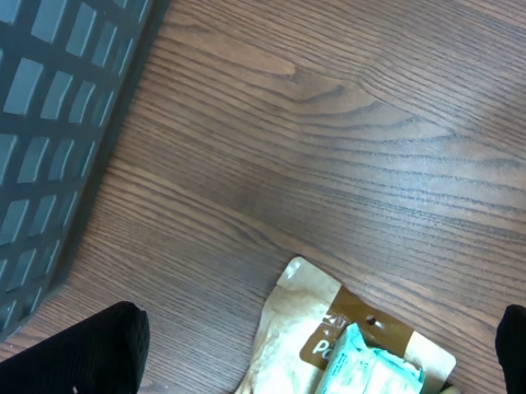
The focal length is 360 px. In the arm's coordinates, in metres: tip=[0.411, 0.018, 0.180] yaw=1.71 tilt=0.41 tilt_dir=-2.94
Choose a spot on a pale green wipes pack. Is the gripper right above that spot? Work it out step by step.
Pale green wipes pack: at (364, 371)
Where the gripper would land: (319, 230)
Error right in the image ~ 0.034 m
Error up in the image ~ -0.097 m
Image right, in the arm's axes = (cos(yaw), sin(yaw)) = (cos(1.71), sin(1.71)) = (-0.139, 0.990)
Image up, in the arm's axes = (-sin(yaw), cos(yaw)) = (-0.990, -0.139)
Move = error right * image right + error up * image up = 0.034 * (-0.139, 0.990) + (-0.097) * (-0.990, -0.139) = (0.091, 0.047) m
Goal = tip + move = (0.411, 0.018) + (0.091, 0.047) = (0.502, 0.065) m
Distance to move = sqrt(0.091**2 + 0.047**2) = 0.102 m
Lined up (within 0.02 m)? 0.102 >= 0.02, so no
